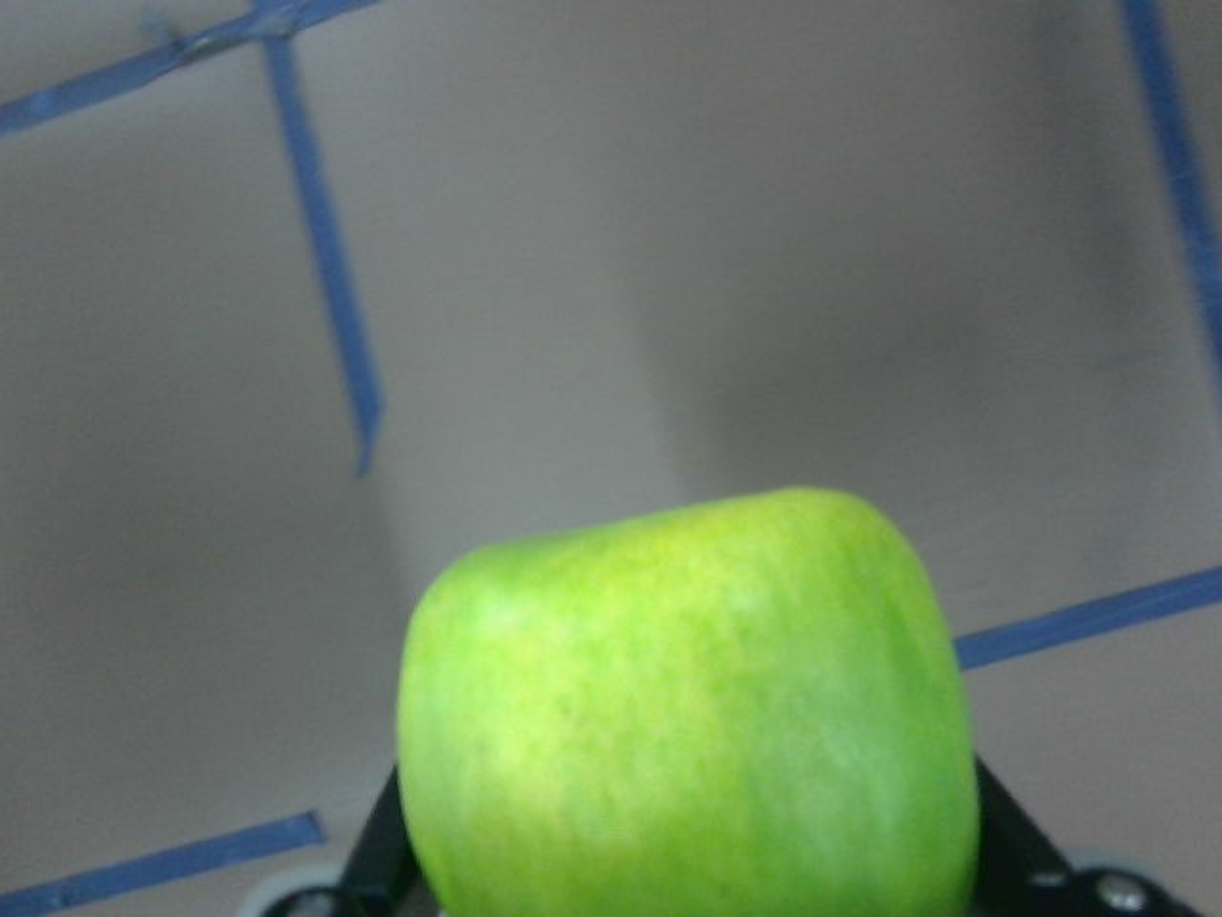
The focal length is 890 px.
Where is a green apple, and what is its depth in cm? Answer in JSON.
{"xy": [694, 711], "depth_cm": 11.2}
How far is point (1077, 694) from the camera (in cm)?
25.5
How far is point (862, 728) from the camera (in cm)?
11.4
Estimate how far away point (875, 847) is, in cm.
11.3
